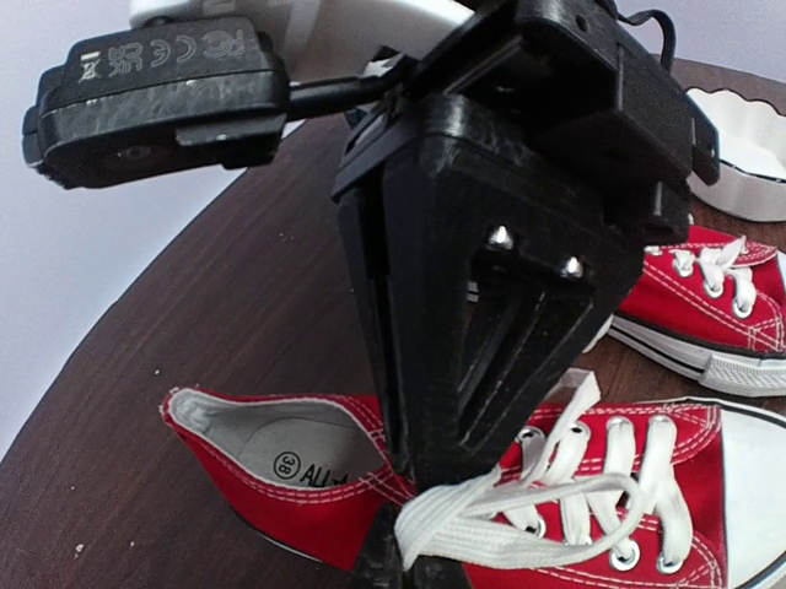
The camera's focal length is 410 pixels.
Relative to my fingertips, how far to the side is the white rubber toe cap at (754, 435)?
[A] 4.7in to the left
[B] 4.7in to the right
Answer: B
How far forward, along the gripper's axis, is the insole at (292, 450) from the tips of the jaws?
[A] 3.9in
[B] 2.7in
Answer: B
Give me the in-plane correction for aiming the gripper at the shoe at (703, 313).
[A] 4.8in to the right / 1.0in up
[B] 4.8in to the left / 1.0in up
[C] 4.8in to the left / 1.0in down
[D] 4.8in to the right / 1.0in down
Answer: A
What's the horizontal offset of the insole at (292, 450) from the tool tip in this view?
[A] 2.0in to the left
[B] 2.0in to the right
Answer: A
